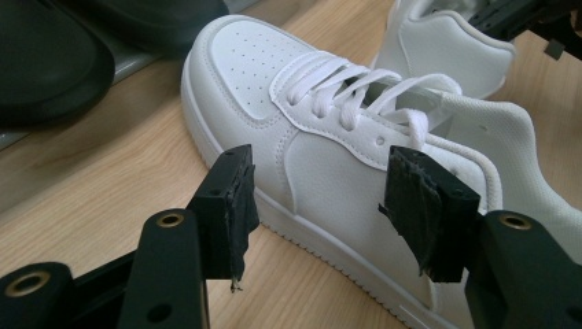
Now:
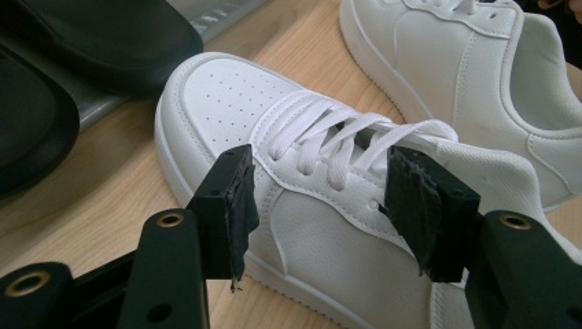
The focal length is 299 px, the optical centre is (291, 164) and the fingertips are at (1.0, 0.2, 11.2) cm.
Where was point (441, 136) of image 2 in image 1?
[446, 90]
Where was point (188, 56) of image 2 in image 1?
[216, 17]
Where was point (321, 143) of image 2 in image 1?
[335, 92]
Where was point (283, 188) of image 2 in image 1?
[298, 129]
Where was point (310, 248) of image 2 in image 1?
[320, 187]
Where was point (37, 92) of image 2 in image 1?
[80, 40]
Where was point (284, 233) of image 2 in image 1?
[297, 172]
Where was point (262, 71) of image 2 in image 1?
[284, 35]
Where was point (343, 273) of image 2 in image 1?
[348, 211]
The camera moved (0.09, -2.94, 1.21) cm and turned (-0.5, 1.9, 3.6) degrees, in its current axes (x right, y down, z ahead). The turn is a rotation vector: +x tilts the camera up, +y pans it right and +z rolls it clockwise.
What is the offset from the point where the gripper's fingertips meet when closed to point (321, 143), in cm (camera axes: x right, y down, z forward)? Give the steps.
Match in image 1: (335, 92)
Lens distortion: small
Without the rotation = (335, 92) rotated by (0.5, -1.9, -3.6) degrees = (320, 87)
Parallax in y = 87 − 143 = -56 px
Pixels from centre = 87 − 164 = -77 px
Depth = (focal length × move down − pixels from centre × move ahead) ÷ parallax = (299 × (-2.94) − (-77) × 1.21) ÷ (-56) = (-879.06 − (-93.17)) ÷ (-56) = -785.89 ÷ (-56) = 14.0 cm
Right of the camera = (x − centre x) × depth ÷ focal length = (321 − 291) × 14.0 ÷ 299 = 1.4 cm
Down from the camera = (y − centre y) × depth ÷ focal length = (143 − 164) × 14.0 ÷ 299 = -1.0 cm
Offset = (right, down, depth) − fingertips = (1.4, -1.0, 14.0) − (1.0, 0.2, 11.2) = (0.4, -1.2, 2.8) cm
Between the fingers? no
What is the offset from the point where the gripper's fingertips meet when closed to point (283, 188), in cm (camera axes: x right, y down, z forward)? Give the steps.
Match in image 1: (298, 129)
Lens distortion: small
Without the rotation = (298, 129) rotated by (0.5, -1.9, -3.6) degrees = (286, 126)
Parallax in y = 126 − 188 = -62 px
Pixels from centre = 126 − 164 = -38 px
Depth = (focal length × move down − pixels from centre × move ahead) ÷ parallax = (299 × (-2.94) − (-38) × 1.21) ÷ (-62) = (-879.06 − (-45.98)) ÷ (-62) = -833.08 ÷ (-62) = 13.4 cm
Right of the camera = (x − centre x) × depth ÷ focal length = (283 − 291) × 13.4 ÷ 299 = -0.4 cm
Down from the camera = (y − centre y) × depth ÷ focal length = (188 − 164) × 13.4 ÷ 299 = 1.1 cm
Offset = (right, down, depth) − fingertips = (-0.4, 1.1, 13.4) − (1.0, 0.2, 11.2) = (-1.4, 0.9, 2.2) cm
Between the fingers? no
